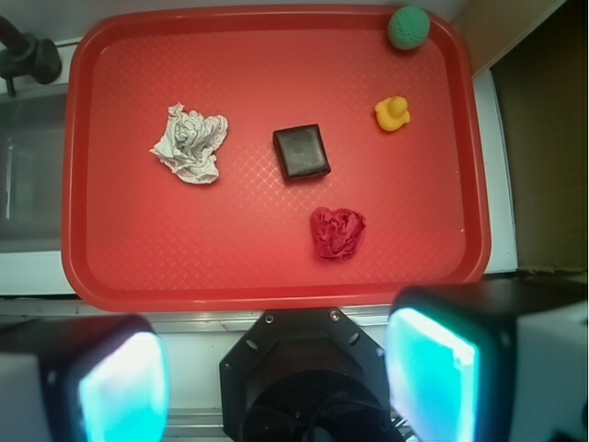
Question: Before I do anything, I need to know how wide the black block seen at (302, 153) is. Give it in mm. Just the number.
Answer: 41

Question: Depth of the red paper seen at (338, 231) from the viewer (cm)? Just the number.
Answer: 26

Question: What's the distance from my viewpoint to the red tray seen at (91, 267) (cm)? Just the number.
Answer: 27

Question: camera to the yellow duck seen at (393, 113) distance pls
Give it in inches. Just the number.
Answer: 11

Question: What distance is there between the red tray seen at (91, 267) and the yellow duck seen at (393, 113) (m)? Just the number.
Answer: 0.31

